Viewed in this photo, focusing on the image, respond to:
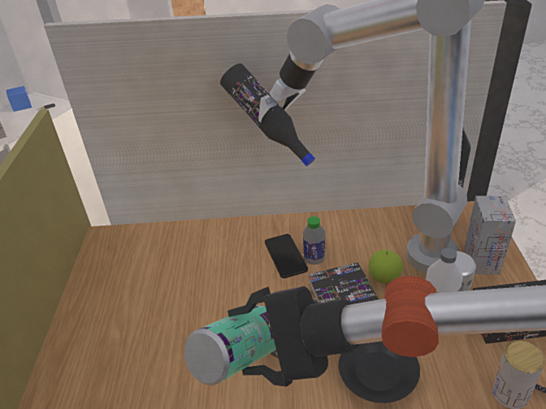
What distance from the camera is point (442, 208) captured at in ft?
3.539

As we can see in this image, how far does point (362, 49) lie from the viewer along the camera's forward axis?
1.317 meters

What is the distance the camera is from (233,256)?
4.233ft

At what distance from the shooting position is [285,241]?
1.310m

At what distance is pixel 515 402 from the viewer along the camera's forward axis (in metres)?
0.901

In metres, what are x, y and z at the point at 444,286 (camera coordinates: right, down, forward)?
(0.331, 0.158, 0.985)

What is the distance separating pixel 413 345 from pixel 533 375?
47.7cm

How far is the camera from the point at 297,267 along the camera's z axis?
4.048 feet

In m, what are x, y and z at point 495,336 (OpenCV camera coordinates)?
(0.448, 0.267, 1.020)

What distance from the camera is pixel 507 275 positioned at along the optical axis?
3.858ft

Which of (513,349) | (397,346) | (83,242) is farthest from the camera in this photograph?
(83,242)

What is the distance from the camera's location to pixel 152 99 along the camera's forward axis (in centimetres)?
139.5

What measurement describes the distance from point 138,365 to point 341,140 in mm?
810

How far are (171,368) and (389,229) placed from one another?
2.091 ft

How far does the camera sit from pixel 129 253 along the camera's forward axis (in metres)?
1.326

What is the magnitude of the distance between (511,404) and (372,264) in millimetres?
395

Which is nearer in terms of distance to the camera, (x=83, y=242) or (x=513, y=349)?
(x=513, y=349)

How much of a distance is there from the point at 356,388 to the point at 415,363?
0.424 feet

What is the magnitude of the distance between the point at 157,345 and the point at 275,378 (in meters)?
0.544

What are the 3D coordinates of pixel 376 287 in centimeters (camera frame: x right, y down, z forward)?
(23.8, 19.1, 117.6)

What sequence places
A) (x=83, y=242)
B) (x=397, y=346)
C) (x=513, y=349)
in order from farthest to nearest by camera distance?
(x=83, y=242)
(x=513, y=349)
(x=397, y=346)
